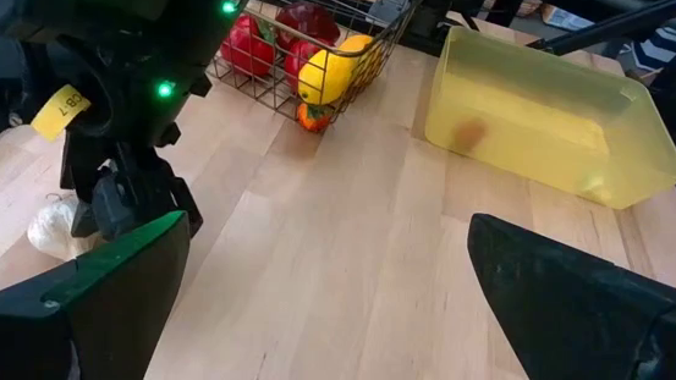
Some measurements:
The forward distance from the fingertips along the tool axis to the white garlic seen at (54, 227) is 6 inches.
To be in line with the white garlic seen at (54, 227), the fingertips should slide 7 inches left.
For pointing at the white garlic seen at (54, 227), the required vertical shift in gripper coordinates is down.
